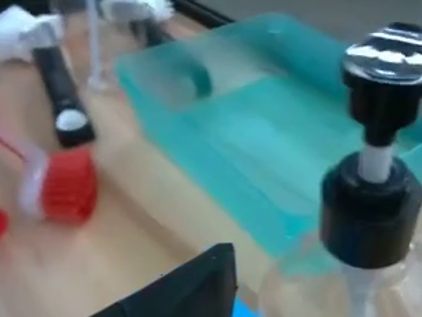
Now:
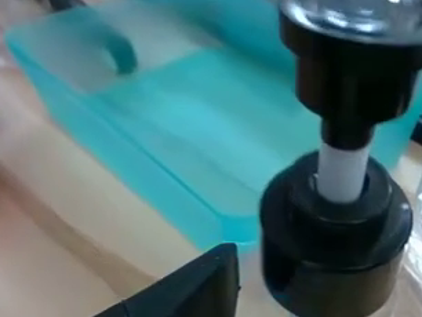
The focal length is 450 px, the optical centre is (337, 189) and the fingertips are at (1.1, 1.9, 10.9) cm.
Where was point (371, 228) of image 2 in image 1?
[394, 202]
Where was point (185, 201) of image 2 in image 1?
[254, 202]
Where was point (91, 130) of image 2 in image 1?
[178, 142]
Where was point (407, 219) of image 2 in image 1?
[417, 198]
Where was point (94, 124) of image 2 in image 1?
[178, 138]
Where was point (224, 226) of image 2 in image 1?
[286, 222]
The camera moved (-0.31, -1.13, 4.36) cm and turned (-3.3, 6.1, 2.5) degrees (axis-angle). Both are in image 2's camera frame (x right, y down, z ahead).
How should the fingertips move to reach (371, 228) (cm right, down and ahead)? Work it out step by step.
In image 1: (394, 202)
Lens distortion: small
With the camera's turn undone = (394, 202) rotated by (3.3, -6.1, -2.5) degrees = (346, 175)
Parallax in y = 175 − 228 = -53 px
Pixels from centre = 175 − 189 = -14 px
Depth = (focal length × move down − pixels from centre × move ahead) ÷ parallax = (450 × (-1.13) − (-14) × 4.36) ÷ (-53) = (-508.5 − (-61.04)) ÷ (-53) = -447.46 ÷ (-53) = 8.4 cm
Right of the camera = (x − centre x) × depth ÷ focal length = (371 − 337) × 8.4 ÷ 450 = 0.6 cm
Down from the camera = (y − centre y) × depth ÷ focal length = (228 − 189) × 8.4 ÷ 450 = 0.7 cm
Offset = (right, down, depth) − fingertips = (0.6, 0.7, 8.4) − (1.1, 1.9, 10.9) = (-0.5, -1.2, -2.5) cm
Between the fingers? no
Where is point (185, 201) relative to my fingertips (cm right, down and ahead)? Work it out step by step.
In image 1: (254, 202)
Lens distortion: small
With the camera's turn undone = (254, 202) rotated by (3.3, -6.1, -2.5) degrees = (203, 181)
Parallax in y = 181 − 201 = -20 px
Pixels from centre = 181 − 189 = -8 px
Depth = (focal length × move down − pixels from centre × move ahead) ÷ parallax = (450 × (-1.13) − (-8) × 4.36) ÷ (-20) = (-508.5 − (-34.88)) ÷ (-20) = -473.62 ÷ (-20) = 23.7 cm
Right of the camera = (x − centre x) × depth ÷ focal length = (185 − 337) × 23.7 ÷ 450 = -8.0 cm
Down from the camera = (y − centre y) × depth ÷ focal length = (201 − 189) × 23.7 ÷ 450 = 0.6 cm
Offset = (right, down, depth) − fingertips = (-8.0, 0.6, 23.7) − (1.1, 1.9, 10.9) = (-9.1, -1.3, 12.8) cm
Between the fingers? no
